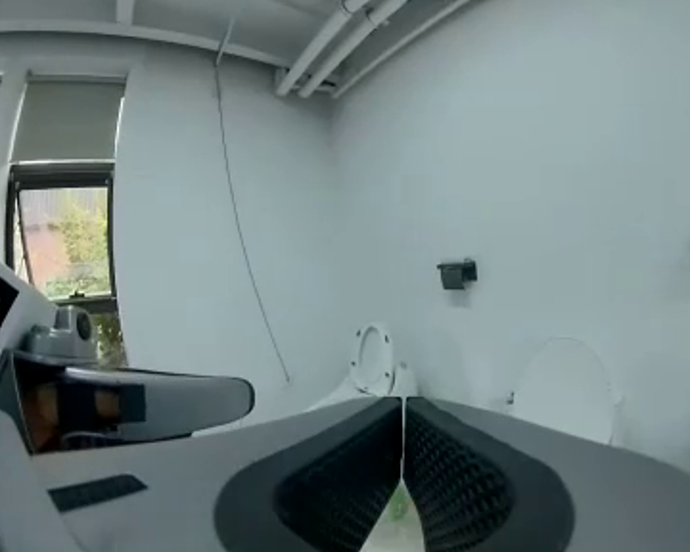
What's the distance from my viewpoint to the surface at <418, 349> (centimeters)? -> 174.0cm
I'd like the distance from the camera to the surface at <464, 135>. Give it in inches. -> 50.9in
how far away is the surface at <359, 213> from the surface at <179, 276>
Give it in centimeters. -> 126.5cm
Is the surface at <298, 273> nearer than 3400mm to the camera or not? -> yes
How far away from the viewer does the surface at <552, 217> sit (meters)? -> 0.994m
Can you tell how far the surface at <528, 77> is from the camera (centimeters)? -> 96.1cm
